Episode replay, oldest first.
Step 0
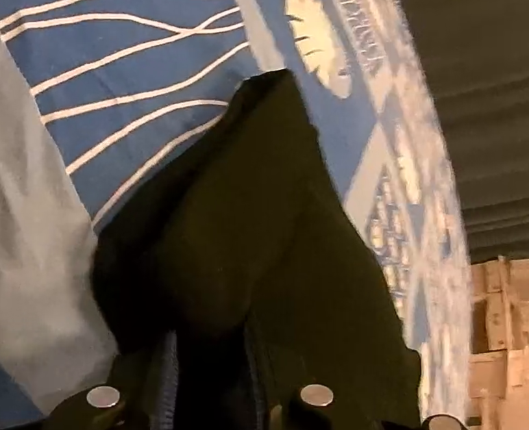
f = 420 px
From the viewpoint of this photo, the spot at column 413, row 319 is 0.48 m away.
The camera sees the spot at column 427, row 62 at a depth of 2.80 m.
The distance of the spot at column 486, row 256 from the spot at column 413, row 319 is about 3.41 m.
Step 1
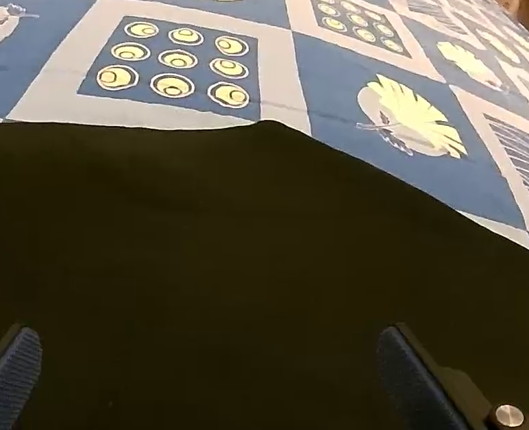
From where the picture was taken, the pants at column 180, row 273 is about 0.19 m away.
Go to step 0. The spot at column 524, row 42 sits 2.42 m from the camera.
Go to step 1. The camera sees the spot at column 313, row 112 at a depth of 0.35 m.
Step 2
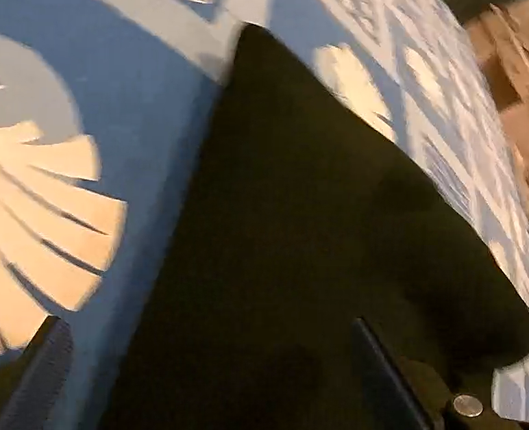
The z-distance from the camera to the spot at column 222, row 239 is 0.18 m.
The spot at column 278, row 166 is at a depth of 0.20 m.
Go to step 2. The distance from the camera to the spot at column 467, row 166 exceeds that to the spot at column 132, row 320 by 0.48 m.
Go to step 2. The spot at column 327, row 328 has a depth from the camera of 0.17 m.
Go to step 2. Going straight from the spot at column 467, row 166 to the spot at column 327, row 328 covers 0.57 m.
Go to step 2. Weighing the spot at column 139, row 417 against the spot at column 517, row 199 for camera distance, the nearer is the spot at column 139, row 417.
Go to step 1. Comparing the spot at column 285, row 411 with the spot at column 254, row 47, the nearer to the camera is the spot at column 285, row 411.
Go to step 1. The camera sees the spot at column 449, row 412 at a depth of 0.08 m.
